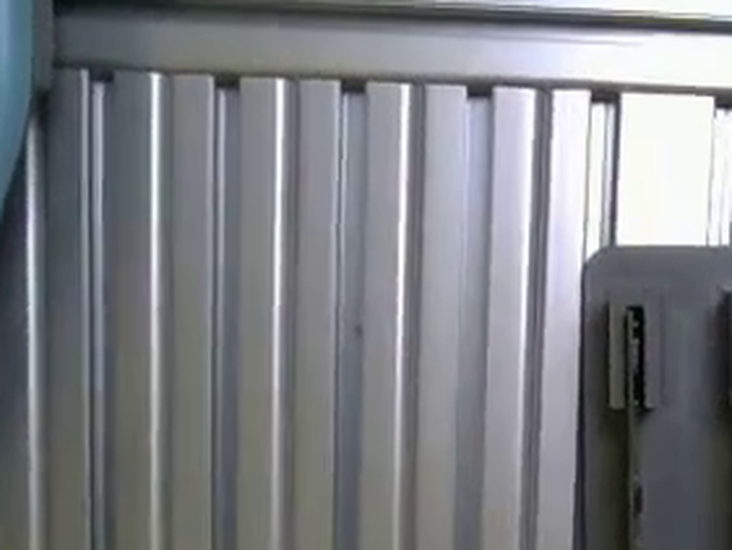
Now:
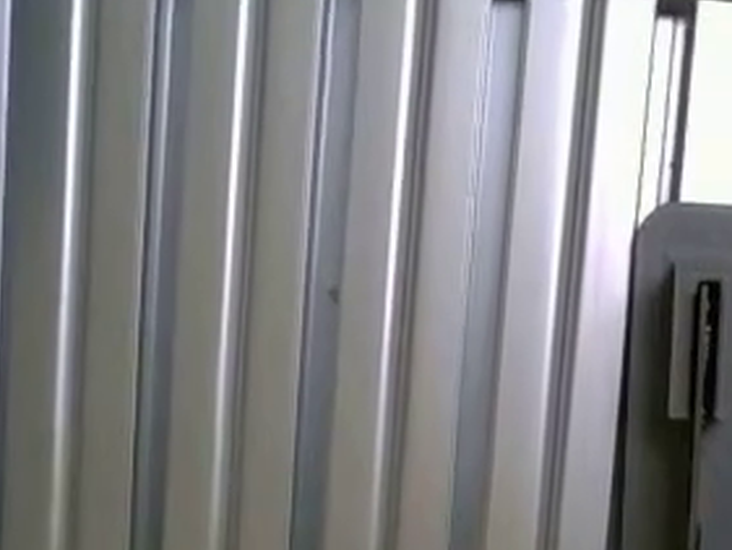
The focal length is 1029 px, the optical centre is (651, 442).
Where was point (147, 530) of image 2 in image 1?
[224, 515]
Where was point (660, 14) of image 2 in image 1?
[594, 103]
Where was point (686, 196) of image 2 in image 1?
[620, 241]
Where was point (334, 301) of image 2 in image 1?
[358, 333]
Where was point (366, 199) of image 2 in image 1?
[378, 256]
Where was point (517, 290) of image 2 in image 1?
[496, 319]
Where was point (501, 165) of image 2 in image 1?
[479, 225]
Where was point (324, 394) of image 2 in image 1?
[354, 405]
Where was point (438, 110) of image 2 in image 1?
[430, 186]
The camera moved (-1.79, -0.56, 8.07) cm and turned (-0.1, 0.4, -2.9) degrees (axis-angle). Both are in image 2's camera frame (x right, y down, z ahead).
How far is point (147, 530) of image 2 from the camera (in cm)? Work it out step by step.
Same point in image 1: (224, 515)
Lens distortion: small
Corrected for the turn = (224, 515) rotated by (0.1, -0.4, 2.9) degrees = (212, 491)
Shift in x = 212 − 147 = 65 px
Pixels from centre = 212 − 651 = -439 px
Depth = (focal length × move right − pixels from centre × move ahead) ÷ shift = (1029 × (-1.79) − (-439) × 8.07) ÷ 65 = (-1841.91 − (-3542.73)) ÷ 65 = 1700.82 ÷ 65 = 26.2 cm
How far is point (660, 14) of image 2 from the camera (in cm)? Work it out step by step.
Same point in image 1: (594, 103)
Lens distortion: small
Corrected for the turn = (594, 103) rotated by (0.1, -0.4, 2.9) degrees = (604, 98)
Shift in y = 98 − 14 = 84 px
Pixels from centre = 98 − 442 = -344 px
Depth = (focal length × move down − pixels from centre × move ahead) ÷ shift = (1029 × (-0.56) − (-344) × 8.07) ÷ 84 = (-576.24 − (-2776.08)) ÷ 84 = 2199.84 ÷ 84 = 26.2 cm
